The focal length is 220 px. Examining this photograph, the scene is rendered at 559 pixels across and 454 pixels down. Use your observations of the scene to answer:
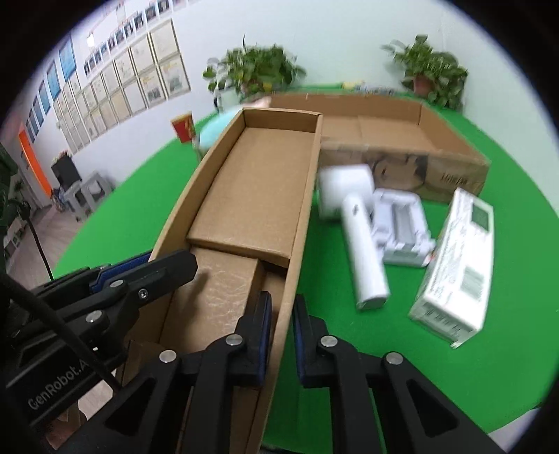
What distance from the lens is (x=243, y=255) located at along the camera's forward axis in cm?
14.3

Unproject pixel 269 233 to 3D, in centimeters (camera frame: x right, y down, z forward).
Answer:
(-0.9, -0.5, 14.4)

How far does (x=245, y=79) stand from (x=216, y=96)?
30.3cm

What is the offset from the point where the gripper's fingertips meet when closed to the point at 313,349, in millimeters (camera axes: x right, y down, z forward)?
(11, 5, -55)

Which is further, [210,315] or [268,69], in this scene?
[268,69]

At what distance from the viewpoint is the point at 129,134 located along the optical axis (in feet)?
4.80

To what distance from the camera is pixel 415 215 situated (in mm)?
207

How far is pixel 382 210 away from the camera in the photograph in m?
0.22

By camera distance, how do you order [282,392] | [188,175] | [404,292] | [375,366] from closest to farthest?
1. [375,366]
2. [282,392]
3. [404,292]
4. [188,175]

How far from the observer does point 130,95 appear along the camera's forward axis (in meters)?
1.15

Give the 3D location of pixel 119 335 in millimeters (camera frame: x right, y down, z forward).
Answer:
(-66, 39, 62)

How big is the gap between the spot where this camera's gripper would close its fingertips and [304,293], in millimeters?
62

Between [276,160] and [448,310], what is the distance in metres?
0.19

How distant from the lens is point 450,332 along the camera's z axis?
12.1cm

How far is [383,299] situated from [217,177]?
0.17 metres

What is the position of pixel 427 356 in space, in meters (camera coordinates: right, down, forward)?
(0.118, 0.094, 0.125)

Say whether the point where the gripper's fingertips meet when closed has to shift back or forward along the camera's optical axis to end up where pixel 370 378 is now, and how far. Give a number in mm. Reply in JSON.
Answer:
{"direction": "back", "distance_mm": 70}

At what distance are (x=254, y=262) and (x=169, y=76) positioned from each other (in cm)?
171.3

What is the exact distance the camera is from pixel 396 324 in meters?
0.15

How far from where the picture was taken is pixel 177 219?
0.14 metres

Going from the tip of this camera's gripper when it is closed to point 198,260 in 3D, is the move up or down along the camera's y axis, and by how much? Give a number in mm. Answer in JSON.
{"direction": "up", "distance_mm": 23}

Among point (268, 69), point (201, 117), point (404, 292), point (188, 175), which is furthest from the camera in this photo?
point (201, 117)

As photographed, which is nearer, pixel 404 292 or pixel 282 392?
pixel 282 392

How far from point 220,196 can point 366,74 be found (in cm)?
126.7

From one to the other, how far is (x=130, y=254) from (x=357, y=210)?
31.2cm

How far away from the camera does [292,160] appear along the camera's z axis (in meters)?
0.18

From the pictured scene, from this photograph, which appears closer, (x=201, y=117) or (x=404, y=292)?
(x=404, y=292)
